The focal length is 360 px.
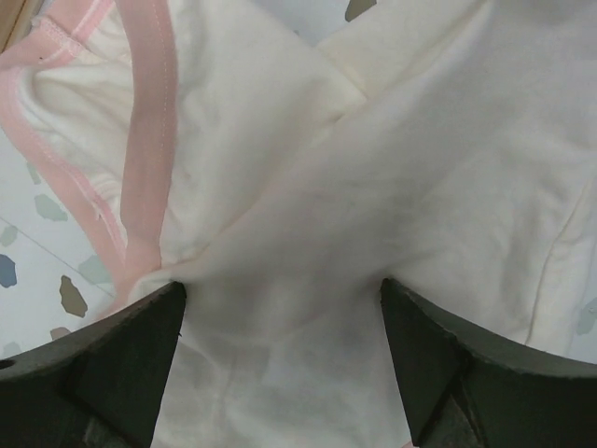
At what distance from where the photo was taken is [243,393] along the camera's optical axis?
0.157m

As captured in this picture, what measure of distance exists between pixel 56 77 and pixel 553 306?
222mm

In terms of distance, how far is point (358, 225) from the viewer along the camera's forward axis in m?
0.136

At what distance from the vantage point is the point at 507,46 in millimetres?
131

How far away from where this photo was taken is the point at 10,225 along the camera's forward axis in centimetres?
16.6

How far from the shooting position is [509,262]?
144 millimetres

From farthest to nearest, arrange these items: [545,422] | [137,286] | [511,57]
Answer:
[137,286]
[511,57]
[545,422]

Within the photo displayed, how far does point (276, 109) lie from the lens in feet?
0.445

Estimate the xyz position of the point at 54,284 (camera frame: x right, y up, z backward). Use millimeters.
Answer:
(-117, -27, -168)

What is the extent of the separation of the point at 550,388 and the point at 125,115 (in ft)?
0.514

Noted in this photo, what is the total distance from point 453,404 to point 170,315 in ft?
0.318

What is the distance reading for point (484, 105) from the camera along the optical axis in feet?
0.434

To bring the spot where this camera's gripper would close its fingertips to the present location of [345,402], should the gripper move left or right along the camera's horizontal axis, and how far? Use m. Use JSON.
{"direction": "right", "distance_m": 0.026}

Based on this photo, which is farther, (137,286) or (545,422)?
(137,286)

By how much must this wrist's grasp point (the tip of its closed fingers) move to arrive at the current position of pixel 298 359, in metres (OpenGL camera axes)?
(0.005, -0.032, -0.006)

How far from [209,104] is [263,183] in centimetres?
3.7

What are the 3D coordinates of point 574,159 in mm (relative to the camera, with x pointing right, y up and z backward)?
(103, 26, -137)

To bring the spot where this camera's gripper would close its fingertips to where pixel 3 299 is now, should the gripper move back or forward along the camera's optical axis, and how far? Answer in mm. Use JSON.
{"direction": "forward", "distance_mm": 24}

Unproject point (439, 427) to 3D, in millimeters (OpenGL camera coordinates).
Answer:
(35, -51, -92)

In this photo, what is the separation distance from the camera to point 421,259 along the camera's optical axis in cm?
14.3

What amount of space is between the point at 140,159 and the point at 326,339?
4.16 inches

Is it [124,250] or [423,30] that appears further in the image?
[124,250]

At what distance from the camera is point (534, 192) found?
5.49 inches

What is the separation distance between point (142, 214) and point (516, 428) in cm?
14.1

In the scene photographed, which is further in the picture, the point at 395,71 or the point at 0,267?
the point at 0,267

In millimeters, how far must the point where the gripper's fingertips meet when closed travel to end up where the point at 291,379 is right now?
41

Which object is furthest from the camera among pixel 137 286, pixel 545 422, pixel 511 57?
pixel 137 286
